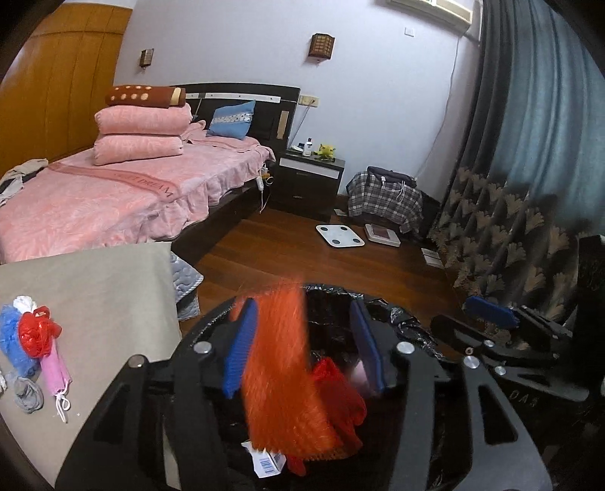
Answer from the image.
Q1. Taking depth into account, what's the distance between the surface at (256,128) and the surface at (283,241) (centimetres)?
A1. 110.6 centimetres.

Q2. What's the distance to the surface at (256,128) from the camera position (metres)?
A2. 1.833 metres.

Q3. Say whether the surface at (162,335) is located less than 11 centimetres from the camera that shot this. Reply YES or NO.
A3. NO.

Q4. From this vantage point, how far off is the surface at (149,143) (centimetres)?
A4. 100.7 centimetres.

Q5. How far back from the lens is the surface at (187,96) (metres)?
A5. 1.794 metres.

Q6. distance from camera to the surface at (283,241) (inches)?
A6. 58.4 inches.

